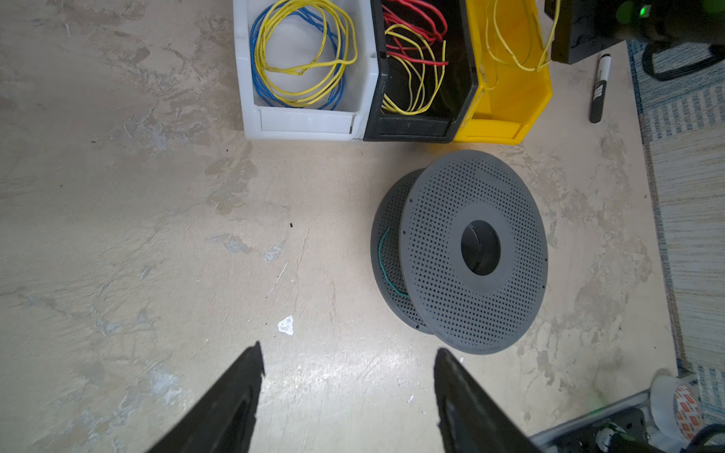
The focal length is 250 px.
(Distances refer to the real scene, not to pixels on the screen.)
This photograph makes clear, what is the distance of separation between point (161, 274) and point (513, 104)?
18.22 inches

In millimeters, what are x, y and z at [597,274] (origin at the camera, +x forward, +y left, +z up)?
(431, -427, -88)

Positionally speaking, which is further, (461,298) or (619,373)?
(619,373)

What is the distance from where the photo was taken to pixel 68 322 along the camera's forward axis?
20.4cm

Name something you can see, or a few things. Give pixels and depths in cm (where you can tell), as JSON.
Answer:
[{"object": "grey perforated spool", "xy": [452, 197], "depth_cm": 26.1}, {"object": "wire", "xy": [522, 67]}]

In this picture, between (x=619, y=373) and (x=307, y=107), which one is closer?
(x=307, y=107)

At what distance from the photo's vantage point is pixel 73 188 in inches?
8.44

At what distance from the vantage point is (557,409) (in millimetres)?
366

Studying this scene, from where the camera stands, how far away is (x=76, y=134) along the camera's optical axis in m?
0.219

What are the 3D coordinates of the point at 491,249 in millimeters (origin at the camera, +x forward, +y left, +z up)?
(289, -165, -32)

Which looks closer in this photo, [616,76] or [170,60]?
[170,60]

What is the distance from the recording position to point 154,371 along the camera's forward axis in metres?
0.219

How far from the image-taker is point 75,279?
0.684 feet

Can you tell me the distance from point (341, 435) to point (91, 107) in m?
0.378

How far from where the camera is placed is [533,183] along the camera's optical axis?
0.404 meters

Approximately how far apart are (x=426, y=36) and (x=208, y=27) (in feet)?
0.772

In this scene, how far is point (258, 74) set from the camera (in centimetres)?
26.7

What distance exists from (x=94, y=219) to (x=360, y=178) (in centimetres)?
25.1
